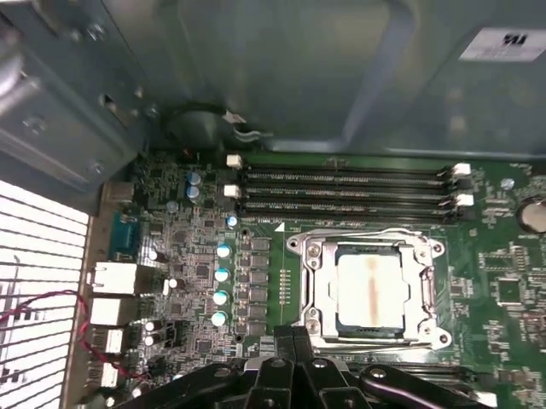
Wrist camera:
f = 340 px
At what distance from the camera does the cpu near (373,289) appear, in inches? 8.1
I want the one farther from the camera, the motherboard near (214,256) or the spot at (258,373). motherboard near (214,256)
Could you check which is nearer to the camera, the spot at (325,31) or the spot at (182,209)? spot at (325,31)
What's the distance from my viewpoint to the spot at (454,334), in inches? 8.2
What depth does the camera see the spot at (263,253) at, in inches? 8.6
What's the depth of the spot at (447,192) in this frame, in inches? 8.7
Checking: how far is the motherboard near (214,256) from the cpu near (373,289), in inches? 4.0
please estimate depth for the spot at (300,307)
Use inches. 8.2
